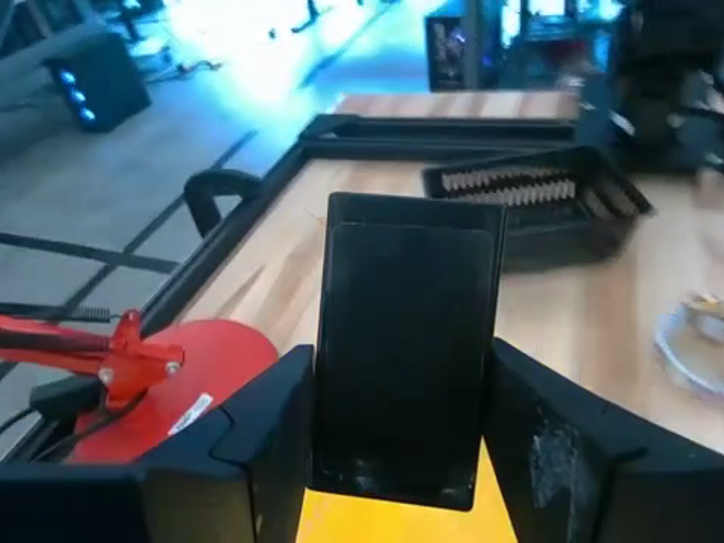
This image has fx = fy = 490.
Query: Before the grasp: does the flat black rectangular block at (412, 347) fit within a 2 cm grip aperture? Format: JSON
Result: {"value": false}
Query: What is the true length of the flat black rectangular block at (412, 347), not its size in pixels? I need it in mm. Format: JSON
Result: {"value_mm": 59}
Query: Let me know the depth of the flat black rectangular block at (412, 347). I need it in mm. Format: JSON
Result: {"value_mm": 93}
